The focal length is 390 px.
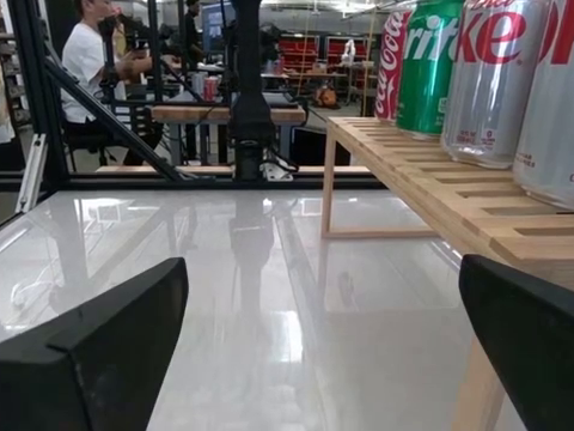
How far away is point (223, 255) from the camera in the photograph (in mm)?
519

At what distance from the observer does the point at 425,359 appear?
0.342 meters

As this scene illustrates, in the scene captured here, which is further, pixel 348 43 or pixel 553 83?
pixel 348 43

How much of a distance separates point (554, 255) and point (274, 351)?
25.2cm

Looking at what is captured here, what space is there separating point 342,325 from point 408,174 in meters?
0.187

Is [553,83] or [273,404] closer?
[553,83]

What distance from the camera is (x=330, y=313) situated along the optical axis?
403mm

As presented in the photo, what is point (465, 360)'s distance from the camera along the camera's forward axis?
33.9cm

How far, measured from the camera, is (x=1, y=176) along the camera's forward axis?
30.50 inches

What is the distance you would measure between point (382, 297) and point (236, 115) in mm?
431

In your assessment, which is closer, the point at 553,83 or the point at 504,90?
the point at 553,83

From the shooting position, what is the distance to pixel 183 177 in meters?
0.786

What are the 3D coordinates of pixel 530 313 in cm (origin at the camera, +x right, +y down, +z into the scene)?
(5.0, 2.0, 8.0)

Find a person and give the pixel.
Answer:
(91, 48)

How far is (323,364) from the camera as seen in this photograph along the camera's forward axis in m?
0.333

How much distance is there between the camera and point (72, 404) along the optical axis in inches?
2.40

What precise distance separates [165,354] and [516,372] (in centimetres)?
8.1

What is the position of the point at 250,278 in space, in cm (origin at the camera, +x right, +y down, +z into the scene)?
(-4.4, 7.5, 46.4)
